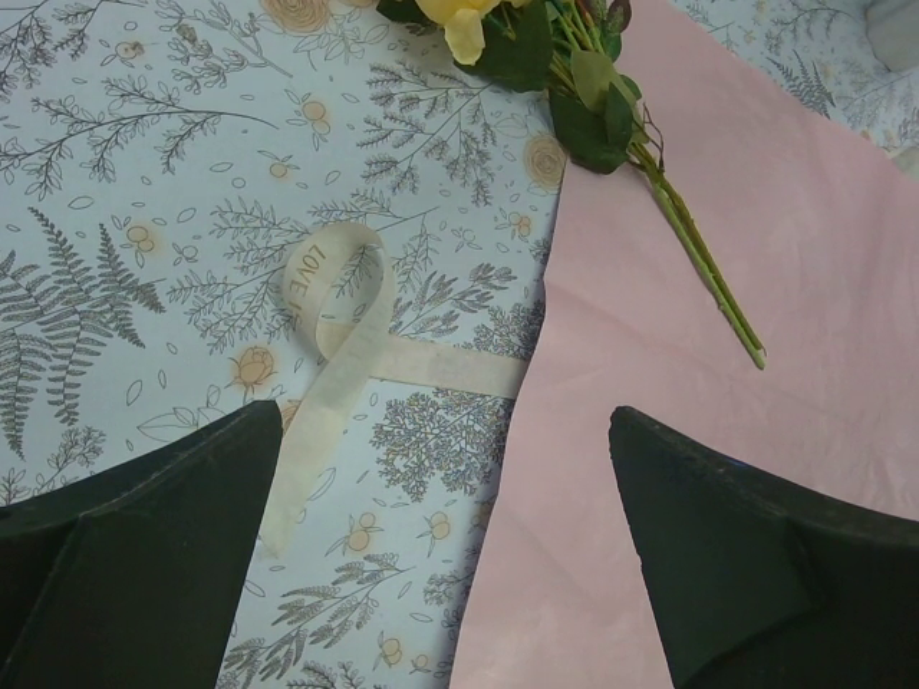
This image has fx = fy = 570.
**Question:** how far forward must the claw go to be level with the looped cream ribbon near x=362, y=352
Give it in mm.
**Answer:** about 108mm

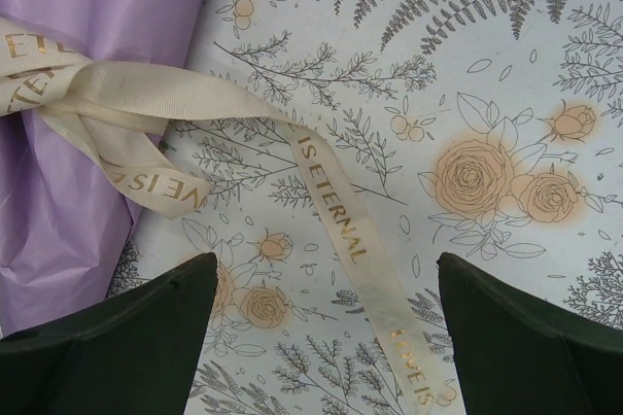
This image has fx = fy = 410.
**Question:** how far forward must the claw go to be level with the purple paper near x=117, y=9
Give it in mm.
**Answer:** about 94mm

